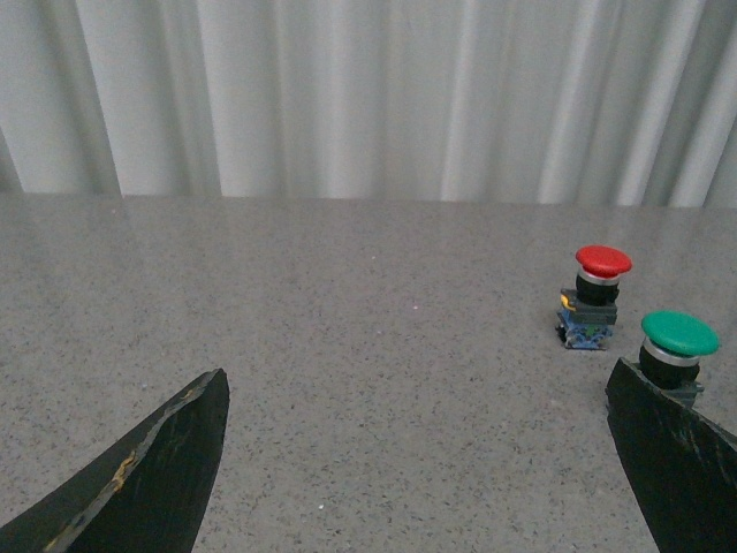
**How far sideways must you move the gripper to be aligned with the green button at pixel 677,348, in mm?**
Best guess: 162 millimeters right.

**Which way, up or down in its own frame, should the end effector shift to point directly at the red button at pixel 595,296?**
Shift down.

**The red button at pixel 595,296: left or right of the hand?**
The answer is right.

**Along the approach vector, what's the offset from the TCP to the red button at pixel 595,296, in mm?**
213 millimeters in the pointing direction.

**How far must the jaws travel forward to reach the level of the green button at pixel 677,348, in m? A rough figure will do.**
Roughly 0.12 meters.

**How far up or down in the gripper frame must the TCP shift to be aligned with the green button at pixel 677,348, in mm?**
It's 87 millimeters down.

